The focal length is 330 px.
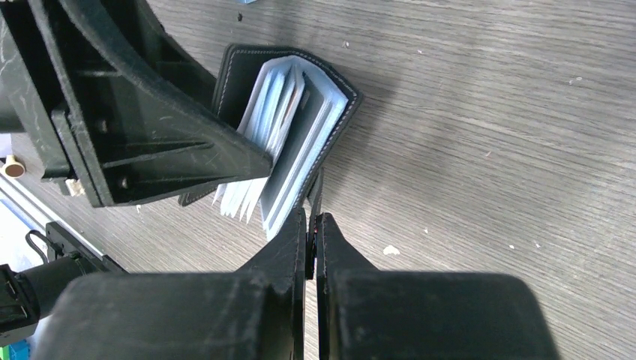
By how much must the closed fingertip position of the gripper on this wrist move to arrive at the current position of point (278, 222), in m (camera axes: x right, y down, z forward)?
(-0.020, 0.006, 0.029)

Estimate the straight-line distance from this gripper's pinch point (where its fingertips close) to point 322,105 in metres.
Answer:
0.053

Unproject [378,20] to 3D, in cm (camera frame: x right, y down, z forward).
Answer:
(3.3, -9.2, 18.4)

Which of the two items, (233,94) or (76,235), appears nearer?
(233,94)

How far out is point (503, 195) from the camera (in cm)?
16.9

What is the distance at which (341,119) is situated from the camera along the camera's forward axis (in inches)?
6.16

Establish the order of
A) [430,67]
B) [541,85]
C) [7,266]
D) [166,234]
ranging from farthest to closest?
1. [7,266]
2. [166,234]
3. [430,67]
4. [541,85]

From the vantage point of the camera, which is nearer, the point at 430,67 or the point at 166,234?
the point at 430,67

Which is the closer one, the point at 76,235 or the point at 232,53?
the point at 232,53

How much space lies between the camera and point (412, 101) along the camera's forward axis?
18.4 cm

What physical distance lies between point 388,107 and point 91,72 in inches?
5.76

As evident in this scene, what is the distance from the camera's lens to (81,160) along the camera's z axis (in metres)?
0.139

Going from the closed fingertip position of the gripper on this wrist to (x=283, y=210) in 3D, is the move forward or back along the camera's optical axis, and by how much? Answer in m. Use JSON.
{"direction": "forward", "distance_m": 0.025}

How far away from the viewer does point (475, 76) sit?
0.543 ft

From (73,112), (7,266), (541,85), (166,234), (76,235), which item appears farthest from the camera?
(76,235)

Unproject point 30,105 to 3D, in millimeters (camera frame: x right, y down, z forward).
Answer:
(-115, -30, 128)

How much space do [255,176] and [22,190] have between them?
533 millimetres

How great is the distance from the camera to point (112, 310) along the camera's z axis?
0.032 metres

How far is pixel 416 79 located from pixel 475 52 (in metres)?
0.031

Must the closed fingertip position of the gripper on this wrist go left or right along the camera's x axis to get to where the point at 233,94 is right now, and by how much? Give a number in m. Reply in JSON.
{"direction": "left", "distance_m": 0.045}

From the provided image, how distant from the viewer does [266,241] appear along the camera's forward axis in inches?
10.29

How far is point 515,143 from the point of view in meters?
0.162

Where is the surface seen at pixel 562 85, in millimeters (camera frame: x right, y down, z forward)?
(112, -44, 148)

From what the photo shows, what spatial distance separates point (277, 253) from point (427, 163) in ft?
0.405

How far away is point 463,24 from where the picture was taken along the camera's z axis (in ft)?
0.537

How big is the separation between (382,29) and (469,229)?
0.404 ft
